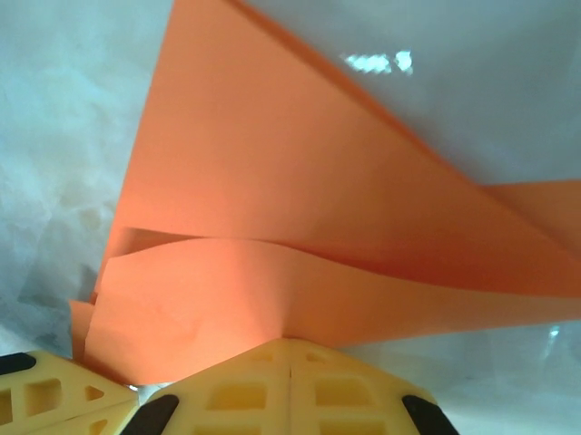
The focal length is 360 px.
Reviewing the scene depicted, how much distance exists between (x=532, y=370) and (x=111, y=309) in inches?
4.43

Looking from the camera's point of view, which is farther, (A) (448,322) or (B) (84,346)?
(B) (84,346)

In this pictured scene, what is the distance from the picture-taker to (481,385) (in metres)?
0.076

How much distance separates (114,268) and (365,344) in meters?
0.072

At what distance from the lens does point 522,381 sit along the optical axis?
7.2cm

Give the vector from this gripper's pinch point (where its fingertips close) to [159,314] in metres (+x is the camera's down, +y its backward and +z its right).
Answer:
(-0.008, -0.010, -0.039)

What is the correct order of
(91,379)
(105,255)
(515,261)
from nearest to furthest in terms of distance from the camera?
(515,261), (105,255), (91,379)

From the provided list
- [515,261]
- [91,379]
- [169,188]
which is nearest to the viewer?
[515,261]

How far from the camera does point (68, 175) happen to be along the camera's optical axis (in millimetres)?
95

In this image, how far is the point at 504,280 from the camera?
63 millimetres

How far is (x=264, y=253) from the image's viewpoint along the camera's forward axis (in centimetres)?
7.9

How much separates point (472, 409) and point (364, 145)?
6.5cm

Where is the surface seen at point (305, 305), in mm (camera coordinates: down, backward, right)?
(19, -82, 3)

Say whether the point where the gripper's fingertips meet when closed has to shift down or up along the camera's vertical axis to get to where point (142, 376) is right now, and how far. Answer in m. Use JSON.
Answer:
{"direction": "down", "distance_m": 0.020}

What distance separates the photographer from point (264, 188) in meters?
0.072

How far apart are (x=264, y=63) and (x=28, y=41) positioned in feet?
0.192

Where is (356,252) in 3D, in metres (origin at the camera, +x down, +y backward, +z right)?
(0.006, -0.072, 0.013)

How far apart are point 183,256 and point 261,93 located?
0.152 feet

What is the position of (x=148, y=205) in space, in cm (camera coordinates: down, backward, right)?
(-0.4, -8.7, -3.5)

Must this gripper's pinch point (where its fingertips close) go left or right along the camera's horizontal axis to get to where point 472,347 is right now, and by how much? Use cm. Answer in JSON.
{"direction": "right", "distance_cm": 3.6}

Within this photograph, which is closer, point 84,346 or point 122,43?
point 122,43

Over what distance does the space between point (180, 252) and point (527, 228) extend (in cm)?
7.3

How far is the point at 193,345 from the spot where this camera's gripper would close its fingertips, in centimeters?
3.2

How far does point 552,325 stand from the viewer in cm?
6.4

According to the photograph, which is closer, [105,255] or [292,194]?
[292,194]

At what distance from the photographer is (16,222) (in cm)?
11.6

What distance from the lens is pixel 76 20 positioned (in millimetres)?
72
